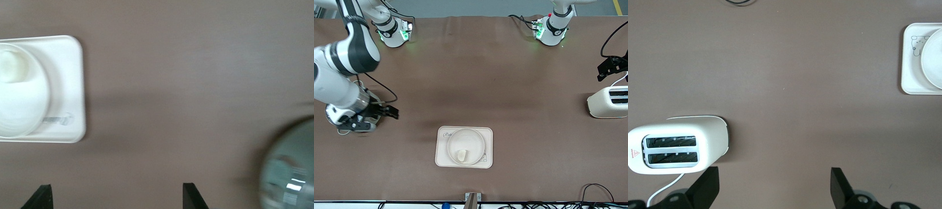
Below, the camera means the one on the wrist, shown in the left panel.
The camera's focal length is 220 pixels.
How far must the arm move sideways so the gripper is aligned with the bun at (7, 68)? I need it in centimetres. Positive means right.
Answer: -23.9
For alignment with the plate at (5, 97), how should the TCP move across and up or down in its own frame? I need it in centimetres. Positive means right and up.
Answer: (-26.2, 4.4)
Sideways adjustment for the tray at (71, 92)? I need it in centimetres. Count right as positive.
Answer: -11.1
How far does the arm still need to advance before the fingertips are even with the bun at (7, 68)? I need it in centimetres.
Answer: 29.5
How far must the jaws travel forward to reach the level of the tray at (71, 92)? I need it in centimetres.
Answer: 29.9
